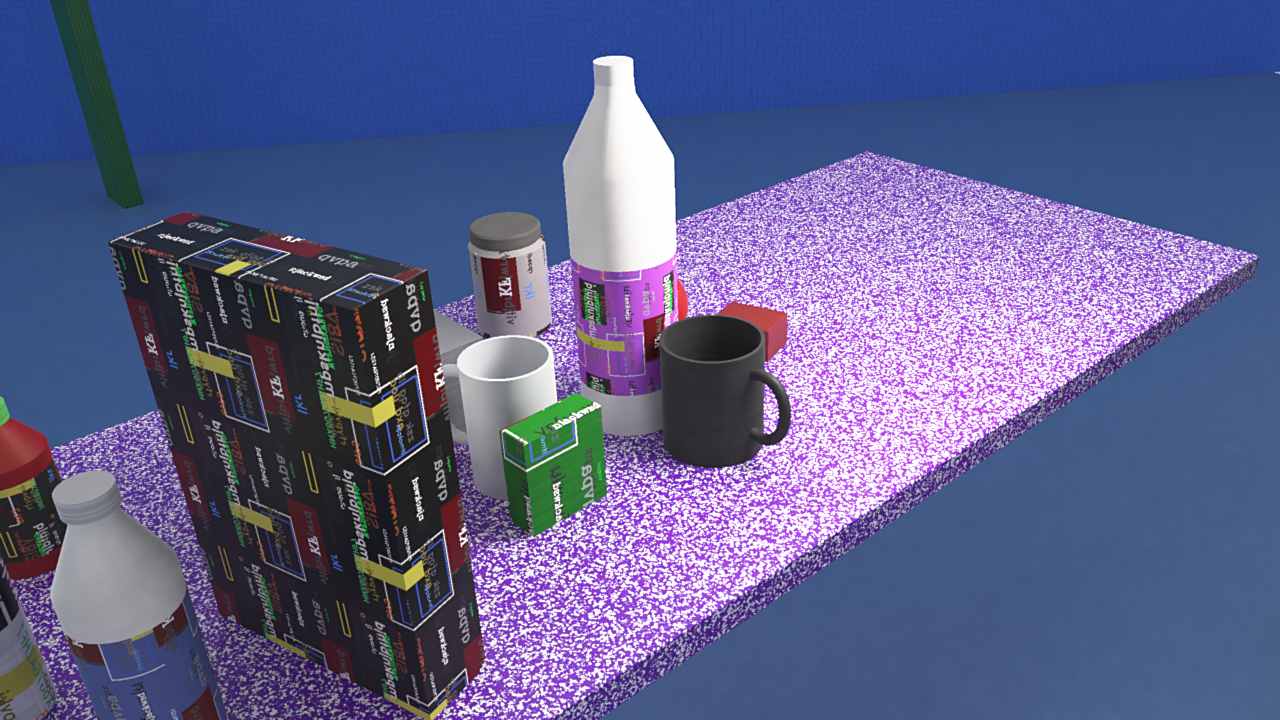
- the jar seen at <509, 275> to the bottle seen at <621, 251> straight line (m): 0.230
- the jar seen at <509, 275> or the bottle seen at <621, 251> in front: bottle
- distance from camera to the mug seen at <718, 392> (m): 0.851
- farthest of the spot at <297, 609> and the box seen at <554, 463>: box seen at <554, 463>
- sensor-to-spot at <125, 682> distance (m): 0.581
